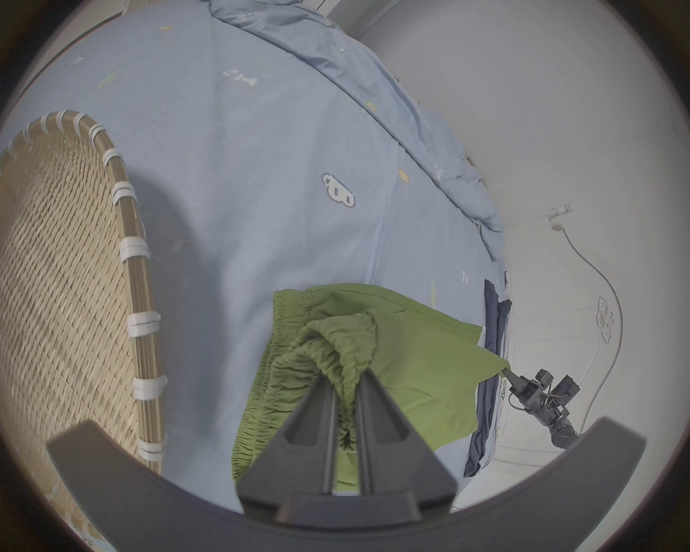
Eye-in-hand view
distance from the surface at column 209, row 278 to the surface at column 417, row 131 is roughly 54 cm
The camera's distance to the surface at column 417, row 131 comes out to 38 cm.
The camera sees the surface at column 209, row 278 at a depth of 12 cm.
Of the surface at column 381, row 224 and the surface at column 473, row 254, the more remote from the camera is the surface at column 473, row 254.
